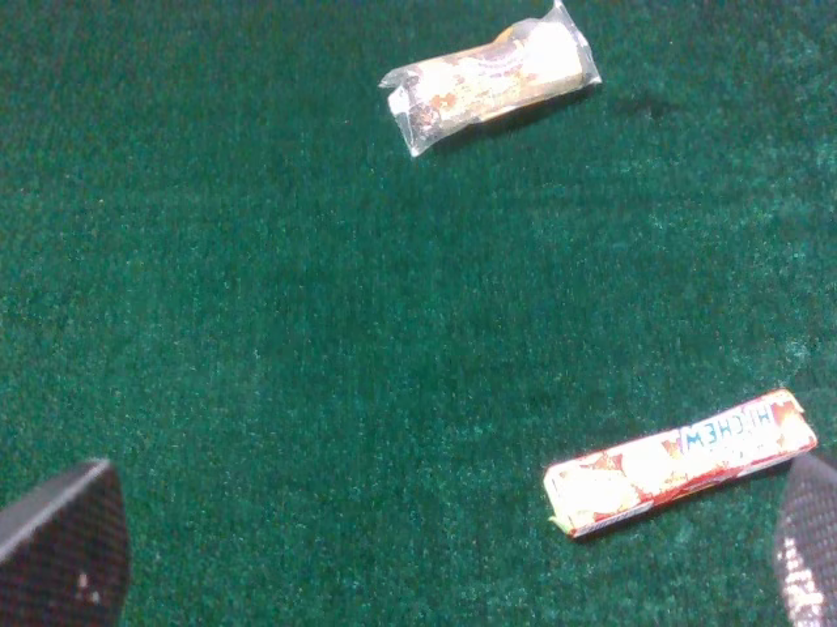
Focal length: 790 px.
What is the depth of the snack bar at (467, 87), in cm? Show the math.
Physical size ≈ 13.2 cm
Edges: (396, 118), (585, 38)
Size in the image = √((585 - 396)² + (118 - 38)²) = 205 px
Depth = focal length · physical size / size in the image = 790 · 13.2 / 205 = 50.9 cm
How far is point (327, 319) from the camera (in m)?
0.406
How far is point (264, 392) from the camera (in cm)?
38.4
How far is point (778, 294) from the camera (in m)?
0.427
